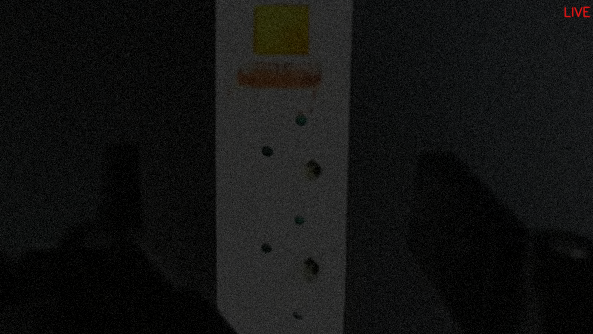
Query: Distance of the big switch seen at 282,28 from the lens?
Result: The big switch seen at 282,28 sits about 13.5 inches away.
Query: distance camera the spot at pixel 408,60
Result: 13.8 inches, roughly.
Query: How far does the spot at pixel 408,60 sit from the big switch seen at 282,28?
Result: approx 2.1 inches
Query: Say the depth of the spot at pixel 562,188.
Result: It's roughly 14.1 inches from the lens.
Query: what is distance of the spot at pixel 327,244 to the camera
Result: The spot at pixel 327,244 sits about 14.5 inches away.
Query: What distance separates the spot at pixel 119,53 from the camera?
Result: About 14.2 inches.
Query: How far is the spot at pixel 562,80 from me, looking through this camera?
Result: Estimated at 13.6 inches.
